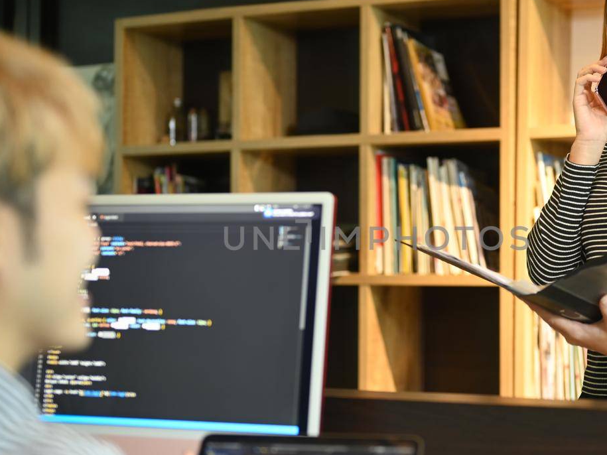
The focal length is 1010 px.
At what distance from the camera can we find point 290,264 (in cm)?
118

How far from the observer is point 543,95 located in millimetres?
2862

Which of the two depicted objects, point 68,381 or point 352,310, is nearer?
point 68,381

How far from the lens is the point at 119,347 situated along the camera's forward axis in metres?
1.26

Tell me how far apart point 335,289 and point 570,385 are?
92 cm

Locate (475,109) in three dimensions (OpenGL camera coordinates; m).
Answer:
(0.55, 0.38, -3.20)

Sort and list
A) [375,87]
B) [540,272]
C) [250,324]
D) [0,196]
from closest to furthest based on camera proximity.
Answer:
[0,196], [250,324], [540,272], [375,87]

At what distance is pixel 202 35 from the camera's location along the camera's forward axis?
356cm

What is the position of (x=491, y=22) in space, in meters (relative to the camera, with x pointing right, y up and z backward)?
(0.59, 0.65, -3.17)

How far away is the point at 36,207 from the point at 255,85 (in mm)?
2664

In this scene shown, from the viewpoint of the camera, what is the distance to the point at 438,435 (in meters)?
1.14

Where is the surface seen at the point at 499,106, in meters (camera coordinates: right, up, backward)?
(0.60, 0.37, -3.07)

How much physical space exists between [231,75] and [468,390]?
1345mm

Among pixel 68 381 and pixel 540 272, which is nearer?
pixel 68 381

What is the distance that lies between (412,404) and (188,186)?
7.72 feet

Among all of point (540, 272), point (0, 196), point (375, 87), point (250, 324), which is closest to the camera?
point (0, 196)

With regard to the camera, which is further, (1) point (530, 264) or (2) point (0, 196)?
(1) point (530, 264)

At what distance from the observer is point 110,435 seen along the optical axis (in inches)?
48.5

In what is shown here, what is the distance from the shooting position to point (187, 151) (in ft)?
10.7

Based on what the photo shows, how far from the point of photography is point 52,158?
64 cm

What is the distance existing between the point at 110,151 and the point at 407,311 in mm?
1263

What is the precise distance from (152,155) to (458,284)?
1189mm

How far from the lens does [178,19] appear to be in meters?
3.32
